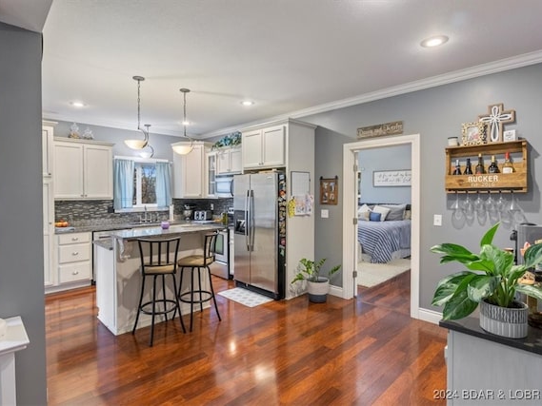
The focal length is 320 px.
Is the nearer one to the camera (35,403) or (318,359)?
(35,403)

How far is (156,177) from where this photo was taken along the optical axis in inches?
244

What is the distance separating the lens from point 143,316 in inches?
133

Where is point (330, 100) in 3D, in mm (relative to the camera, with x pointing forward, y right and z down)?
(4263, 785, -1374)

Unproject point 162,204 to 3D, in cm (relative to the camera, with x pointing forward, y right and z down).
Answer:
(625, -216, 4)

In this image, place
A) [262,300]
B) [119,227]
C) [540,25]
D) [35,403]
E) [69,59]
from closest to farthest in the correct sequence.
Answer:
[35,403] < [540,25] < [69,59] < [262,300] < [119,227]

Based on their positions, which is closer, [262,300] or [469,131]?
[469,131]

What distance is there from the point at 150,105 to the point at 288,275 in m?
3.07

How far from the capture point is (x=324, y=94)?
403 cm

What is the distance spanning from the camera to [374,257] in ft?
20.0

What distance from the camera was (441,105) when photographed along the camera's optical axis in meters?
3.45

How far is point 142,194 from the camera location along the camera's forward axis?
19.8 ft

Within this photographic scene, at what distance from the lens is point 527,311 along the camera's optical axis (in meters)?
1.24

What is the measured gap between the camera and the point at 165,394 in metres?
2.23

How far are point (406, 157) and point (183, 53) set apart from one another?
6.37 meters

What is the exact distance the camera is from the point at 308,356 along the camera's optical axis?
278cm

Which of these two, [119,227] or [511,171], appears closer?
[511,171]

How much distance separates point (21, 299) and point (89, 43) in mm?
2094

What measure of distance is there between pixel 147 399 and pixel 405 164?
287 inches

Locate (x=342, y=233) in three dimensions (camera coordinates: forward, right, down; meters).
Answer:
(4.34, 0.97, 0.41)

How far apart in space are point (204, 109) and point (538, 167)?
404 cm

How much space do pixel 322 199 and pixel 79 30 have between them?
3.32 m

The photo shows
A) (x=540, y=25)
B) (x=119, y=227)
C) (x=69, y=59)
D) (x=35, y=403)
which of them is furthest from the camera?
(x=119, y=227)
